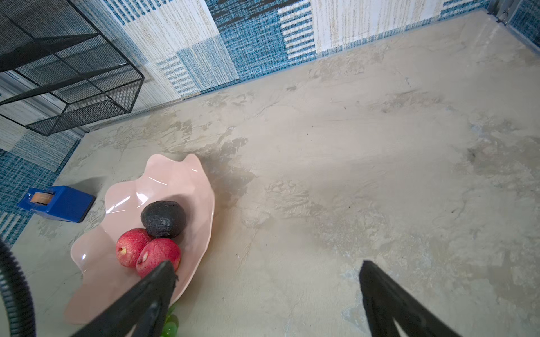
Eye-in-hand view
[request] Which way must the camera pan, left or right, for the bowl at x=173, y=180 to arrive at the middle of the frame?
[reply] left
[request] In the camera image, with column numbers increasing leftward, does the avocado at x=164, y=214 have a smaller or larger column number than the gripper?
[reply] larger
